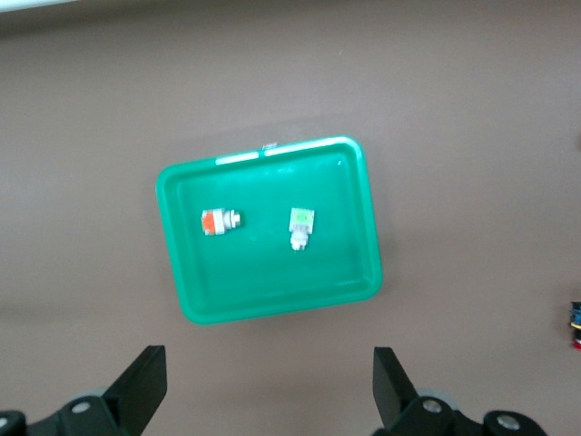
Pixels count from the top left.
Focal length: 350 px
> How far back from the lens is pixel <47, 318>?
From the viewpoint of this photo, pixel <47, 318> is 61.3 cm away.
> please estimate depth for pixel <519, 193>
The distance from the camera to pixel <519, 193> comes out to 56.6 cm.
> Say how far pixel <493, 57> is from pixel <519, 193>.
distance from pixel <493, 57> to pixel <519, 193> is roughly 21.8 cm
> Checking: how far is pixel <288, 123> from my camera right now?
The distance from the camera to pixel <288, 123> is 56.7 cm.
> Quick sanity check: pixel <215, 332> more than 100 cm out from the camera? Reply YES or NO.
NO
> Estimate how far from the lens pixel <467, 304> is.
In this image, the depth of pixel <467, 304> is roughly 58.8 cm.
